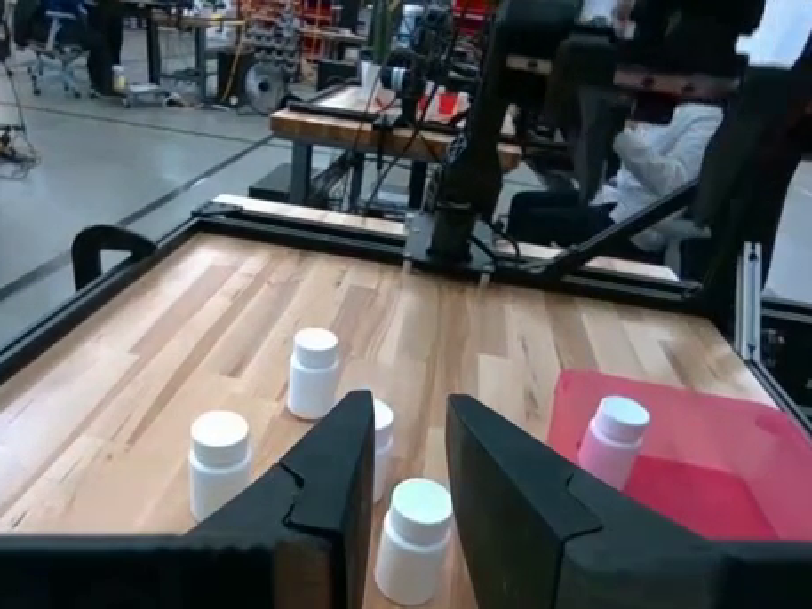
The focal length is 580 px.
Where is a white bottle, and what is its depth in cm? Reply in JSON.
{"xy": [418, 521], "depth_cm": 31.7}
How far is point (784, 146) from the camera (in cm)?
29.9
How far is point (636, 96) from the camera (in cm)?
30.5
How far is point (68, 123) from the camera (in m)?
4.665
